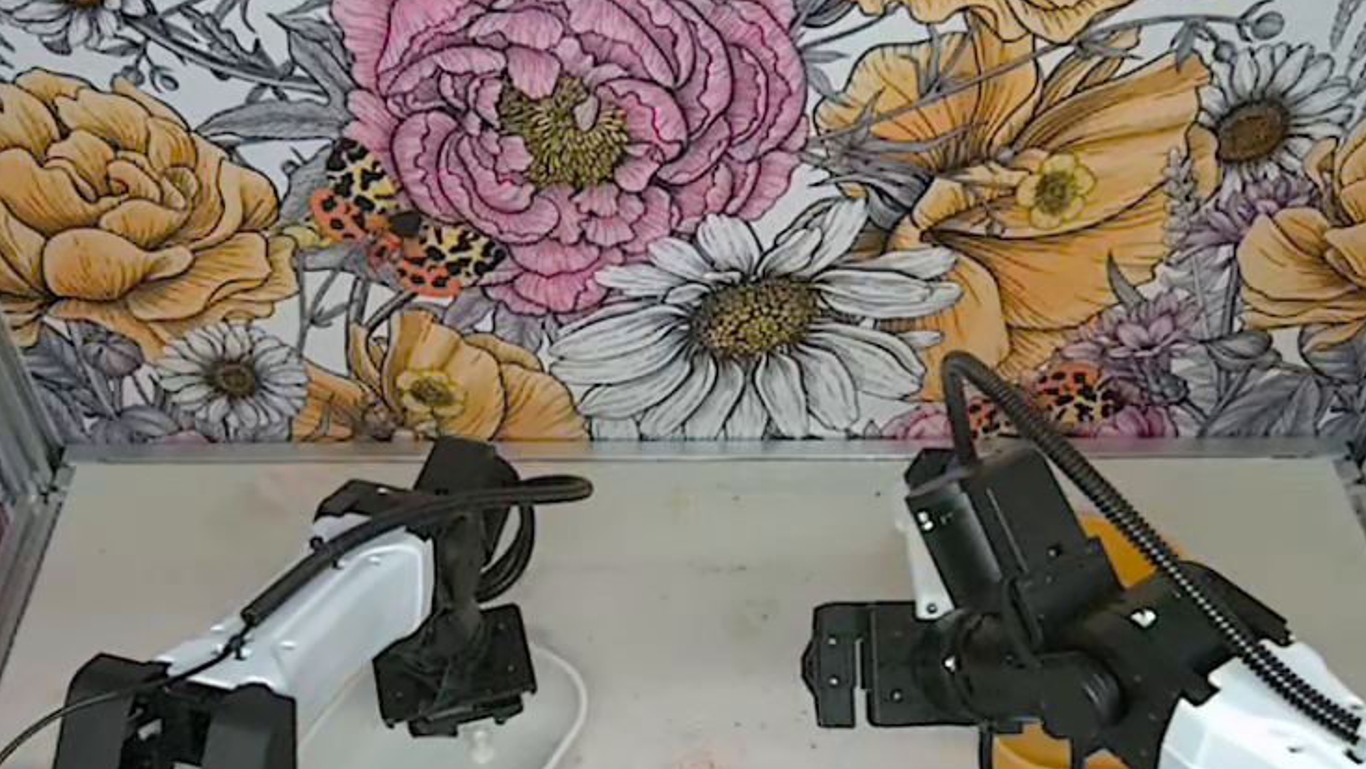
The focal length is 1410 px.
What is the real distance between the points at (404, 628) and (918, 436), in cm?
68.7
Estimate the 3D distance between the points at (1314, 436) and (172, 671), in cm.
108.7
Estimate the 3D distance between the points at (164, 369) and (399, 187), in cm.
29.3
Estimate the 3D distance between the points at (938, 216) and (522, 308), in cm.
34.5
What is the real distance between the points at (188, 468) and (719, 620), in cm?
50.5
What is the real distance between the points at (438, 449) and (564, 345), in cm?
36.4
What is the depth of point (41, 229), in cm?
111.8
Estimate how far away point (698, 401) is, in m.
1.261
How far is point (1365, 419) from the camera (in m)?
1.279
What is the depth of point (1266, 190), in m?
1.101
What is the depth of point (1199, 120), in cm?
105.3
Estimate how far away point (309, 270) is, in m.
1.149
